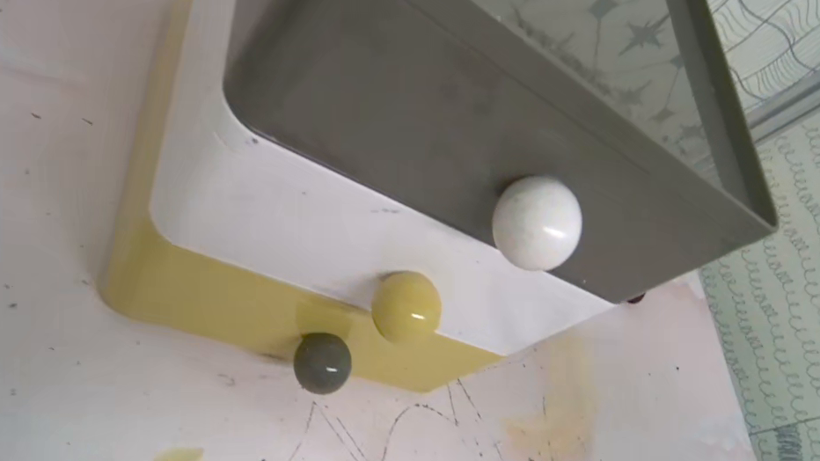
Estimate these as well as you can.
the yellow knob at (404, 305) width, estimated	3 centimetres
